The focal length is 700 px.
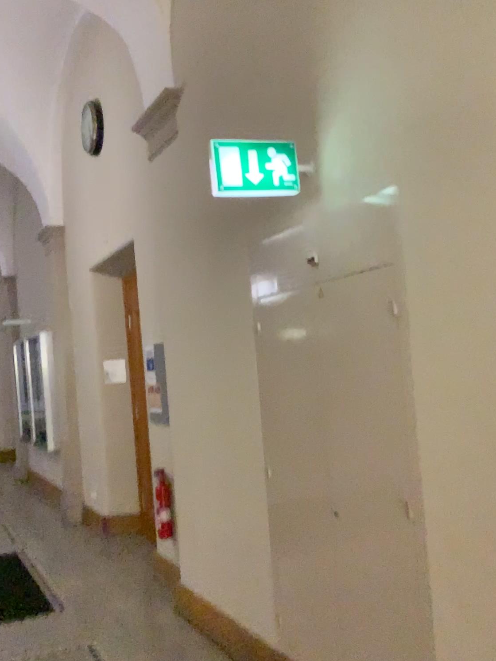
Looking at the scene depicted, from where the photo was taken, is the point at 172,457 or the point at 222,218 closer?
the point at 222,218

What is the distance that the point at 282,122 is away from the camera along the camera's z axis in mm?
3140

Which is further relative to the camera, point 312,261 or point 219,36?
point 219,36

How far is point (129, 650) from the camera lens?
410cm

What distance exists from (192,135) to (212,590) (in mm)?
2655

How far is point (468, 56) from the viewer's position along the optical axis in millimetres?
2087

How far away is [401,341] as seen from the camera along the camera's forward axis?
7.96 ft

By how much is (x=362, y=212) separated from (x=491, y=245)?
665mm

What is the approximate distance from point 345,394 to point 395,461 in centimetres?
36

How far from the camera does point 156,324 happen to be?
4.96 metres

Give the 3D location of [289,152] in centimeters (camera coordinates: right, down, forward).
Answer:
(17, -73, 291)

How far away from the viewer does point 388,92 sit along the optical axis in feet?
7.99

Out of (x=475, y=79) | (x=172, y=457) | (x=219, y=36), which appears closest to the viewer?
(x=475, y=79)

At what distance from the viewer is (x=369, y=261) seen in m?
2.58

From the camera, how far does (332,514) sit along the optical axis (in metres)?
2.86

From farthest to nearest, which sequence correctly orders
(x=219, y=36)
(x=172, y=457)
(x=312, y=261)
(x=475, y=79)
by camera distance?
(x=172, y=457), (x=219, y=36), (x=312, y=261), (x=475, y=79)

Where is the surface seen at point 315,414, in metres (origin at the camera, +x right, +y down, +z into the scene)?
(0.29, 0.36, 2.95)

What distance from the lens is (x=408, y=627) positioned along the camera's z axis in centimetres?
246

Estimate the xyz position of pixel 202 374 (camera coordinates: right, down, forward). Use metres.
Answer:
(-0.26, 0.25, 4.03)

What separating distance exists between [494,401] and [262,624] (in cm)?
206

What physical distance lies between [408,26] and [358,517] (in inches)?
69.2

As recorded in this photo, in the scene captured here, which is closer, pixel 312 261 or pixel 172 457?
pixel 312 261

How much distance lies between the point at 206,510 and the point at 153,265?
1778 mm
